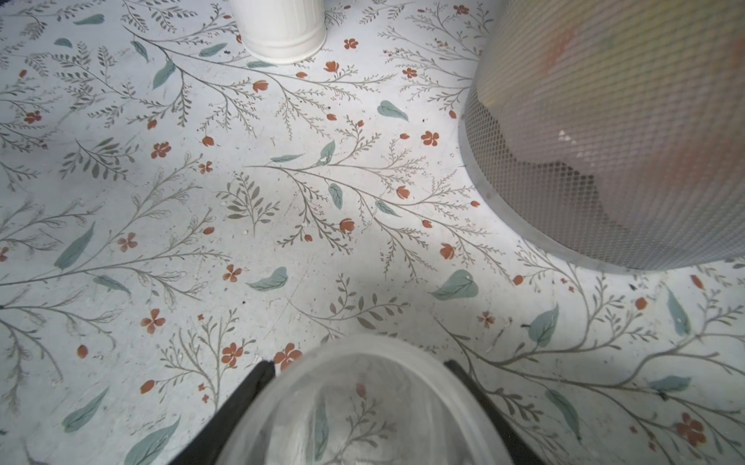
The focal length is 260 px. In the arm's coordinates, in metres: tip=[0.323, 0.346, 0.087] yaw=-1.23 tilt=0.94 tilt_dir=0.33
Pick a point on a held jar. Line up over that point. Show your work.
Held jar: pixel (362, 410)
Going straight down, the gripper lands at: (360, 375)
Error right in the picture ~ 0.002 m
Error up in the picture ~ -0.016 m
Picture right, in the arm's axes = (cos(yaw), sin(yaw)) = (cos(-1.23), sin(-1.23)) = (0.334, -0.942)
Picture up, in the arm's axes = (-sin(yaw), cos(yaw)) = (0.942, 0.334)
Move = error right * picture right + error up * picture up = 0.002 * (0.334, -0.942) + (-0.016) * (0.942, 0.334) = (-0.014, -0.007) m
New position = tip + move = (0.323, 0.346) + (-0.014, -0.007) = (0.309, 0.339) m
Length of the move = sqrt((-0.014)**2 + (-0.007)**2) = 0.016 m
Lined up already (within 0.02 m)? 0.016 < 0.02, so yes
